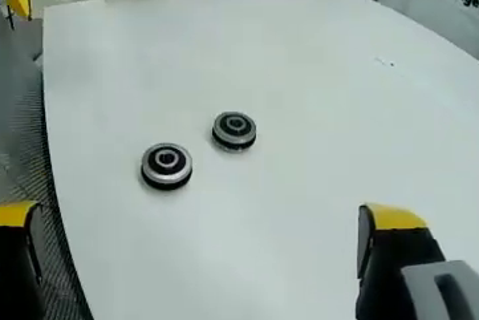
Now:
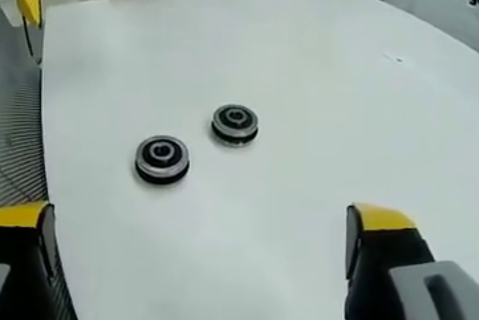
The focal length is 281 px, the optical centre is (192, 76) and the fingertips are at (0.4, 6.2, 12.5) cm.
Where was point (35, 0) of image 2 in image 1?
out of view
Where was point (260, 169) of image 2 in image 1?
[261, 175]
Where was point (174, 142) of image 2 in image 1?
[178, 150]
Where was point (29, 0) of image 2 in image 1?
out of view
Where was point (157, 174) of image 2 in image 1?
[162, 181]
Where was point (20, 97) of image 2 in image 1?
[23, 101]
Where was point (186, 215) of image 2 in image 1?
[191, 220]
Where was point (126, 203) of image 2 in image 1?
[133, 209]
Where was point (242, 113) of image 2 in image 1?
[241, 120]
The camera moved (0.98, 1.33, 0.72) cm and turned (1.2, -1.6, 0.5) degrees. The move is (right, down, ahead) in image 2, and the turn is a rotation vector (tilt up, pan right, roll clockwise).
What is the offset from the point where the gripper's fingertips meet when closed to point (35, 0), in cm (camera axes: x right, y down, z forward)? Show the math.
Same point in image 1: out of view, so can't triangulate
Depth by eye ≈ 24.6 cm
Right of the camera ≈ -15.9 cm
Down from the camera ≈ -7.7 cm
From the fingertips = (right, down, depth) - fingertips = (-15.9, -7.7, 24.6) - (0.4, 6.2, 12.5) = (-16.3, -13.9, 12.1) cm
Would closing now pinch that exact spot? no
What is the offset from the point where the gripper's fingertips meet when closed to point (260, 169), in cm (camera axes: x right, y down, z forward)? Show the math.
Same point in image 1: (261, 175)
Lens distortion: too large to triangulate
Depth by eye ≈ 22.5 cm
Right of the camera ≈ 5.8 cm
Down from the camera ≈ 7.9 cm
From the fingertips = (right, down, depth) - fingertips = (5.8, 7.9, 22.5) - (0.4, 6.2, 12.5) = (5.4, 1.7, 10.0) cm
Would closing now pinch that exact spot? no
